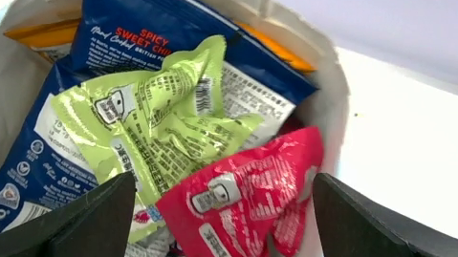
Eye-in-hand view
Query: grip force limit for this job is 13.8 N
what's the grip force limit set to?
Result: 13.8 N
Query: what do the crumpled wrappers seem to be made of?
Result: thin plastic or foil film
Query: Does the hand's line of travel pass the green sachet seen at [153, 125] at a distance of 0.7 in or less?
Result: nope
Query: The blue chip packet seen at [138, 12], relative to the gripper: left side or right side?
Result: left
Query: Along the approach direction, how far must the gripper still advance to reach the pink-red sachet seen at [243, 207]? Roughly is fine.
Result: 1 in
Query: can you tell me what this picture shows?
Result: a pale container filled with colourful crumpled packets, with two dark gripper fingers poking in at the bottom corners.
Query: What is the depth gap between the gripper fingertips and the orange bag seen at [37, 35], along the approach direction only? Roughly is fine.
Result: 3 in
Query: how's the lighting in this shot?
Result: it's bright, with the area on the right looking washed out.
